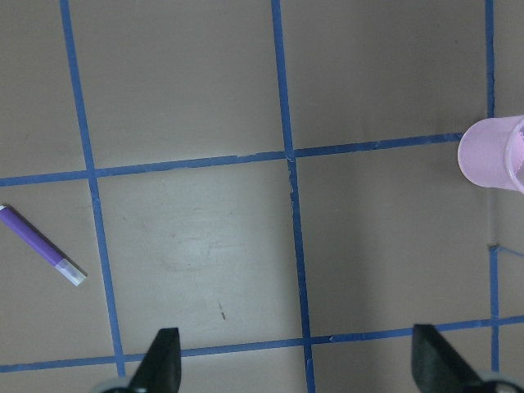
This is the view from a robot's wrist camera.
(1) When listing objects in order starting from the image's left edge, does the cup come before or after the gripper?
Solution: After.
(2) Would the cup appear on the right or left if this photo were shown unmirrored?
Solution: Right.
